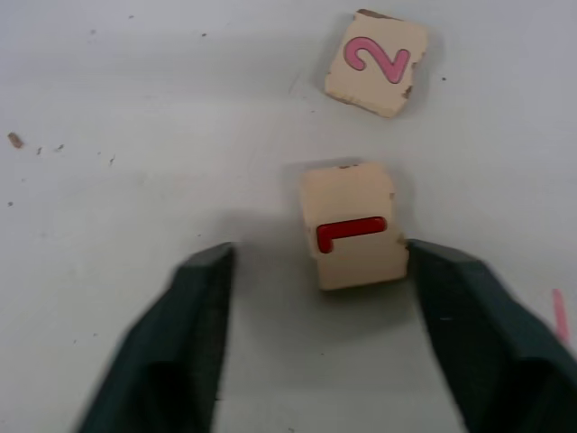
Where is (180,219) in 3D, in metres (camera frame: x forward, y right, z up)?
(0.109, -0.033, -0.001)

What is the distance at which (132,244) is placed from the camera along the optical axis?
108 millimetres

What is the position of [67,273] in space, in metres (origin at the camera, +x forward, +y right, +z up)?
(0.106, -0.066, -0.017)

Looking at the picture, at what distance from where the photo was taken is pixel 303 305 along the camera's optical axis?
10.1 cm

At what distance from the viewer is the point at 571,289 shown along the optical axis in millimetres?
102

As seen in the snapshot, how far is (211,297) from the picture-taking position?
7.2cm

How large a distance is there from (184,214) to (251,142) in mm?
31

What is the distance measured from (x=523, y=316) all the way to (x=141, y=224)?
100 mm

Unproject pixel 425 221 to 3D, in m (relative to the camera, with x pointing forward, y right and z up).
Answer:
(0.106, 0.041, -0.001)

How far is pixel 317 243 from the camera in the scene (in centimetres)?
10.0

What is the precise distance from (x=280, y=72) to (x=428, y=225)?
0.070m

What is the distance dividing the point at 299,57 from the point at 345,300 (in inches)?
3.27

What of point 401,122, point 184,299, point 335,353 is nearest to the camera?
point 184,299

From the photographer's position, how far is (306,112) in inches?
4.62

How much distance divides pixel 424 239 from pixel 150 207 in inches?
3.30

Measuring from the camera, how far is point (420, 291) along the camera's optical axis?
0.083 meters

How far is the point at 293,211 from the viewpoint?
0.109 m

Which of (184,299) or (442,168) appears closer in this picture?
(184,299)

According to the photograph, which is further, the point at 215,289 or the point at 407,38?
the point at 407,38

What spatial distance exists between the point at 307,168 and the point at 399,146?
0.030 metres

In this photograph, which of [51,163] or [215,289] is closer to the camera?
[215,289]

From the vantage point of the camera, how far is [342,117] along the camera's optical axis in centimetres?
11.6

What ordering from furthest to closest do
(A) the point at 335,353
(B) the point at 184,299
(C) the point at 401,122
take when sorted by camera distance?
(C) the point at 401,122 → (A) the point at 335,353 → (B) the point at 184,299
